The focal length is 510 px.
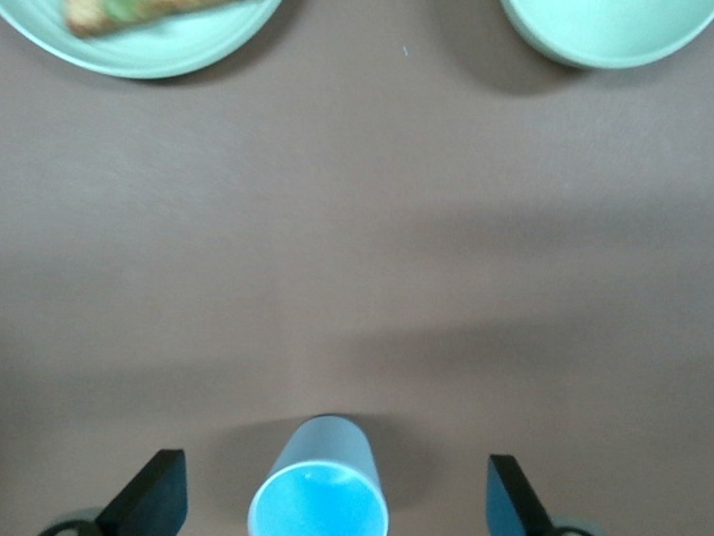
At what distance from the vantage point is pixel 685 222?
33.9 centimetres

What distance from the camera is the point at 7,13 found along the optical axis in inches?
11.51

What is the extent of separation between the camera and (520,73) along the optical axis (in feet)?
1.062

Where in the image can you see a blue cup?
[320, 518]

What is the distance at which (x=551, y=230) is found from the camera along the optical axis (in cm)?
33.9

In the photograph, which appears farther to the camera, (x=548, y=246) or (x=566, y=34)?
(x=548, y=246)

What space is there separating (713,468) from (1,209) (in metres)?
0.529

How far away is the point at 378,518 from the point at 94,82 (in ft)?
1.035

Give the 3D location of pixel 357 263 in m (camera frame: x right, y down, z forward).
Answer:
(0.000, -0.003, 0.340)

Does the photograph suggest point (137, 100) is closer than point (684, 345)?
Yes

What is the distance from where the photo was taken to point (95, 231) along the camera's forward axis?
0.335 metres

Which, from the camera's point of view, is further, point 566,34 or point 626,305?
point 626,305

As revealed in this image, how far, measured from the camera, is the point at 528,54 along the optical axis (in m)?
0.322

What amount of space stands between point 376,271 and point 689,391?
243 millimetres

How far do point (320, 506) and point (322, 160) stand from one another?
0.755 ft

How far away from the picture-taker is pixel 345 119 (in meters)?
0.327

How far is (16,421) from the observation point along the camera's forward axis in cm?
35.4

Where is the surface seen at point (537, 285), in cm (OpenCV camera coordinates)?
(12.3, 1.2, 34.4)
